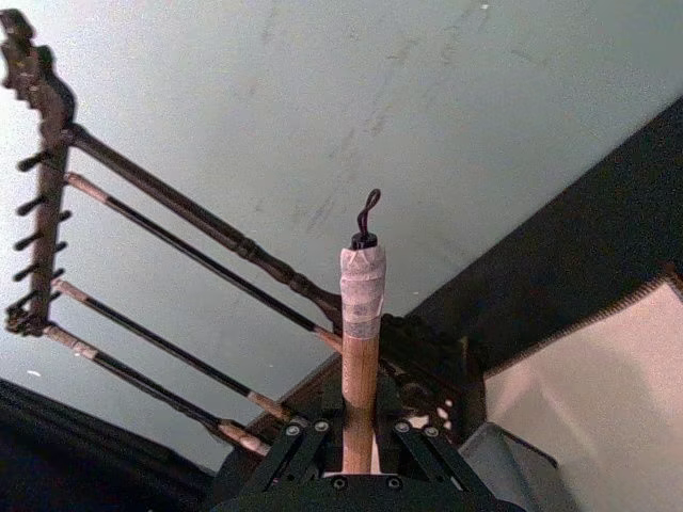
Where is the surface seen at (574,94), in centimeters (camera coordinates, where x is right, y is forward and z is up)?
(18.4, 32.4, 12.6)

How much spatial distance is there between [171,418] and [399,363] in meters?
0.776

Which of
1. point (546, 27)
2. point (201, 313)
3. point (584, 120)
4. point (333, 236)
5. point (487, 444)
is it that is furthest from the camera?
point (201, 313)

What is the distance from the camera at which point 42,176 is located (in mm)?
268

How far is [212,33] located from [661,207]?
14.36 inches

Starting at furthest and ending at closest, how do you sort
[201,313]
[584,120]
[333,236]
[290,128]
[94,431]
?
[94,431], [201,313], [333,236], [290,128], [584,120]

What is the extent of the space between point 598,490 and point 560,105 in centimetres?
27.3

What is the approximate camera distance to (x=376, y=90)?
359 mm

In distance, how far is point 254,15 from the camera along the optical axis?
1.125 ft

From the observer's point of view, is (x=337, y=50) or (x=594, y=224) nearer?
(x=594, y=224)

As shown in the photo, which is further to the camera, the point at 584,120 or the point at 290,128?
the point at 290,128

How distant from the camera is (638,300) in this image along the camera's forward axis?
237 millimetres

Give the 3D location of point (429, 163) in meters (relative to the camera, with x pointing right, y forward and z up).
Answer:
(0.084, 0.390, 0.086)

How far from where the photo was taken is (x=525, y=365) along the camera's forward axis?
0.945ft

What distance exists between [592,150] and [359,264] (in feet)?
1.027

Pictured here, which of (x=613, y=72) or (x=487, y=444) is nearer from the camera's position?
(x=487, y=444)

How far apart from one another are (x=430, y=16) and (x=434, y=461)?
0.312m

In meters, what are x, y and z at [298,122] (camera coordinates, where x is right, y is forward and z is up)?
(-0.038, 0.394, 0.126)

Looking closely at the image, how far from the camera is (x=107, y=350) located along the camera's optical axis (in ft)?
2.507

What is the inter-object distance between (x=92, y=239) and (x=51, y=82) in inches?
15.63

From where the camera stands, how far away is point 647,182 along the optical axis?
285 mm

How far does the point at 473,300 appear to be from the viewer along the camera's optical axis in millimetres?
400

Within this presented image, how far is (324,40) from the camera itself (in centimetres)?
34.3
